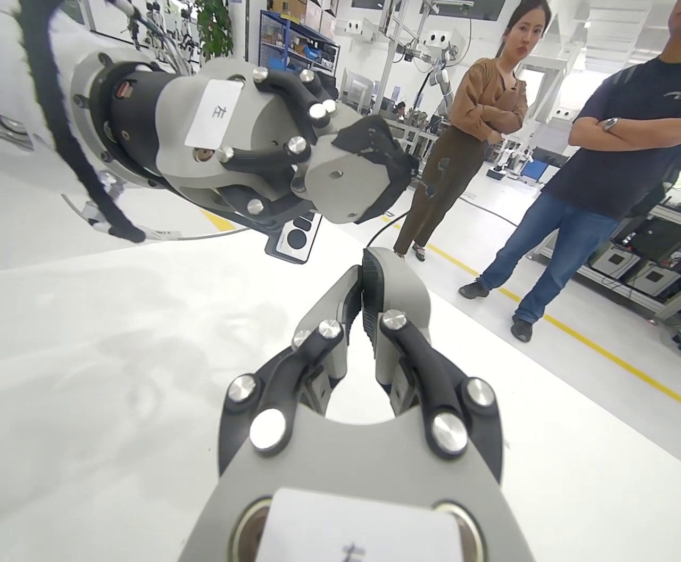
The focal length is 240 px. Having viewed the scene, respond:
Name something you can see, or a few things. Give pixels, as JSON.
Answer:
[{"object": "thin black zip tie", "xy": [384, 228]}]

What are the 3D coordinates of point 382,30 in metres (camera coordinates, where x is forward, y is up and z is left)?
(3.374, 3.306, -0.311)

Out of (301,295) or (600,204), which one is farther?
(600,204)

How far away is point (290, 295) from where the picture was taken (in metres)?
0.364

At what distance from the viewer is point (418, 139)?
367.9cm

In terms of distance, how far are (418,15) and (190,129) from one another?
529.5 cm

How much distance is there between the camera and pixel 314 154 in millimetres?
96

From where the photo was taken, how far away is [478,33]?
3656 millimetres

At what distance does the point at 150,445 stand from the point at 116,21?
22.309 feet

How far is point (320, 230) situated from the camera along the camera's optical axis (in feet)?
1.796

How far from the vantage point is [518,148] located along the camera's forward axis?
5.296 m

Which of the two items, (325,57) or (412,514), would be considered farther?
(325,57)

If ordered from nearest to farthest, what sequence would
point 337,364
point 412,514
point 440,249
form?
point 412,514 < point 337,364 < point 440,249

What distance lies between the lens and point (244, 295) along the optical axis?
13.28 inches

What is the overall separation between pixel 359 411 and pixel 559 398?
0.311m

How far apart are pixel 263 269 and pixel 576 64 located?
6.577 m

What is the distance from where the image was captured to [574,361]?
1475 millimetres

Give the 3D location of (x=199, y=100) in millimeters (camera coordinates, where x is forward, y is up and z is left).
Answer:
(117, 80, 80)
